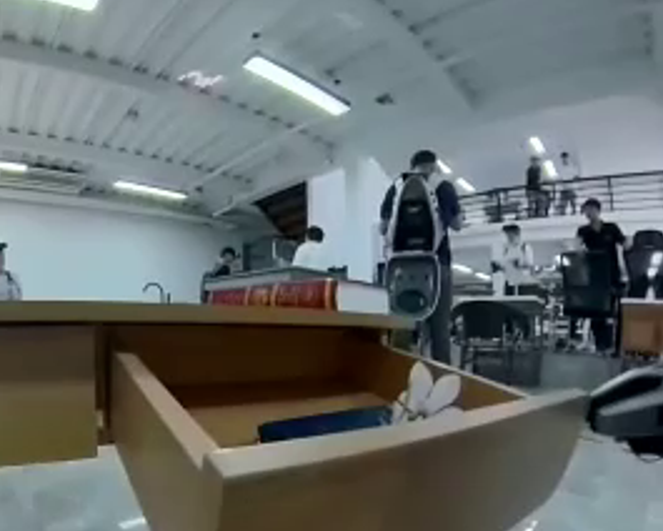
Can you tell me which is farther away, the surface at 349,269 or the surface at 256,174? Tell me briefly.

The farther one is the surface at 256,174.

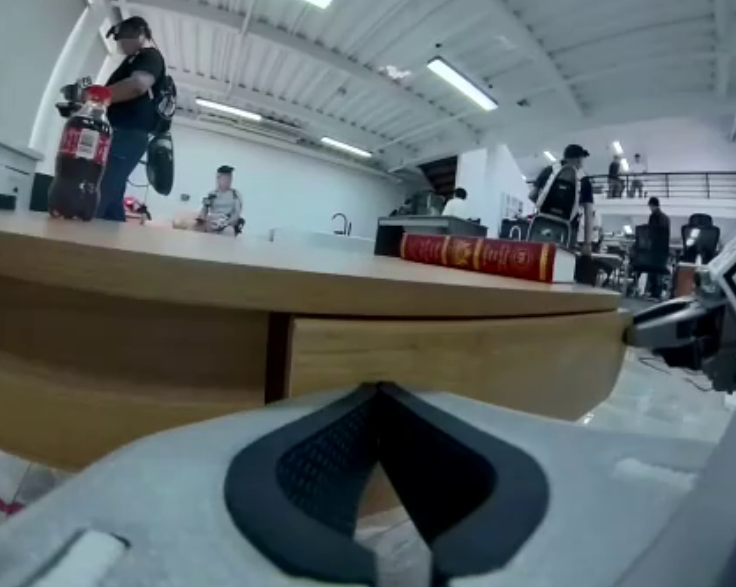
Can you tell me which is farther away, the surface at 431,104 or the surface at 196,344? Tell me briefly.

The farther one is the surface at 431,104.

